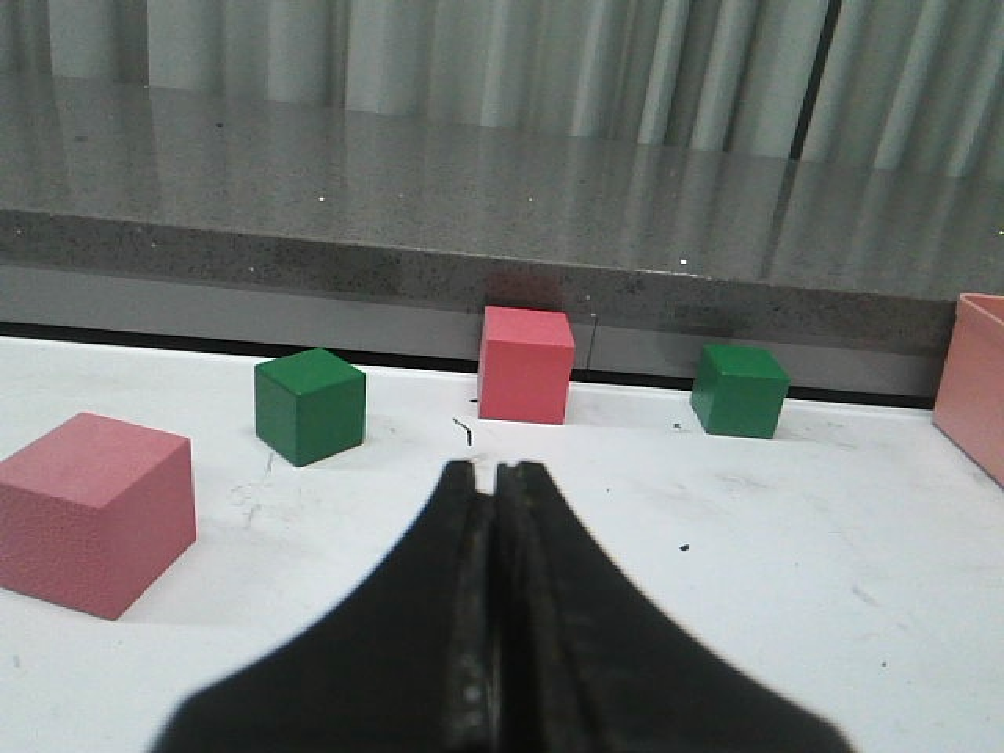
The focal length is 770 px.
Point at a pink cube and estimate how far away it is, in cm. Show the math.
Location: (96, 494)
Opposite edges: (98, 416), (98, 614)
Span in pixels = 614 - 416 = 198 px
Physical span ≈ 9.0 cm
Distance = focal length * physical span / span in pixels = 770 * 9.0 / 198 = 35.0 cm
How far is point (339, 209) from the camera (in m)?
0.624
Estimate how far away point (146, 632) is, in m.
0.329
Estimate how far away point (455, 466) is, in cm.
11.8
